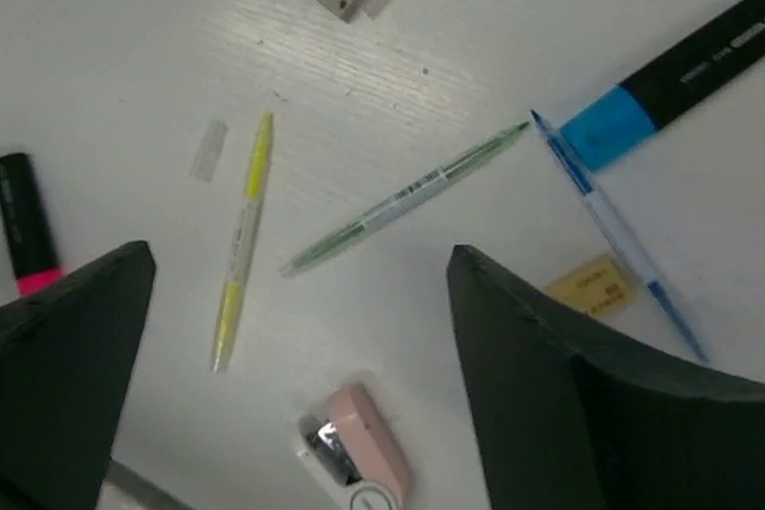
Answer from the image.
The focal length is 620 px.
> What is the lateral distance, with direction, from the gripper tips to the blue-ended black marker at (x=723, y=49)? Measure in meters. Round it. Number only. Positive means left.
-0.17
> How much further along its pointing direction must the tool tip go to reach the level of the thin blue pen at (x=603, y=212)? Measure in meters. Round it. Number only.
0.09
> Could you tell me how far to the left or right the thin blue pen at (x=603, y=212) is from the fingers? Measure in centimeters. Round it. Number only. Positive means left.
-14
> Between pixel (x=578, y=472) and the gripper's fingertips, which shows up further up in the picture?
the gripper's fingertips
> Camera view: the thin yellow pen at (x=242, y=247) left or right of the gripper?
left
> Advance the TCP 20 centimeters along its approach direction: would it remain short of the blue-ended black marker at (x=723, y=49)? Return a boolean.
false
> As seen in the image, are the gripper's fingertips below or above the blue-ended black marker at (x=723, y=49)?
below
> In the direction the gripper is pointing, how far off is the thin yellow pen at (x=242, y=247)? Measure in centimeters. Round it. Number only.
11
